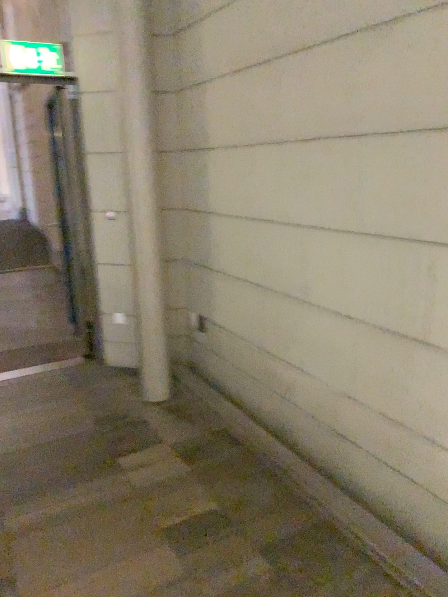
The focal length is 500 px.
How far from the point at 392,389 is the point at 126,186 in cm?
205

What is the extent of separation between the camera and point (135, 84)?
9.44 feet

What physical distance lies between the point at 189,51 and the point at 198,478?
2.58 m

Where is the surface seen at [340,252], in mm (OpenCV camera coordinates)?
(536, -183, 2260)

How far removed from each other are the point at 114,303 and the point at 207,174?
1.26 metres

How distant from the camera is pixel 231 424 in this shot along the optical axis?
9.57 ft

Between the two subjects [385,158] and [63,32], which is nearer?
[385,158]

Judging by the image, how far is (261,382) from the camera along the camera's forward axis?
9.97 feet

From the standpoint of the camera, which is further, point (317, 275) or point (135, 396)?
point (135, 396)

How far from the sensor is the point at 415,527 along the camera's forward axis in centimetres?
210

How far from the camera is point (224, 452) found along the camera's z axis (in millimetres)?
2721

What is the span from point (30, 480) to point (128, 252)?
1.48 m

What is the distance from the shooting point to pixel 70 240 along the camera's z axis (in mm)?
3938

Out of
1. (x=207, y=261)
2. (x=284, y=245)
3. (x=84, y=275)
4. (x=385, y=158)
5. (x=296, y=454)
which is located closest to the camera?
(x=385, y=158)

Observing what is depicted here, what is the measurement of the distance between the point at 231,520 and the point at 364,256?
1.30 metres

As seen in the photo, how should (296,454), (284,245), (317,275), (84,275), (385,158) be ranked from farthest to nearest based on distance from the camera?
(84,275) → (296,454) → (284,245) → (317,275) → (385,158)

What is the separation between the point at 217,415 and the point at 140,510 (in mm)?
901

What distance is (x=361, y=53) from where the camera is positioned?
77.9 inches

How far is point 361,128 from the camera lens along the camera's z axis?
2.04 meters

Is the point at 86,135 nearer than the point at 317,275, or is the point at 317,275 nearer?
the point at 317,275

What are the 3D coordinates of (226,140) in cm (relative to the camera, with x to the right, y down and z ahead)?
(2, -91, 295)

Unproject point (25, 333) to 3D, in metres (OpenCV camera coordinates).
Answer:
(-1.72, 0.36, 4.33)

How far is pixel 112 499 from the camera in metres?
2.36
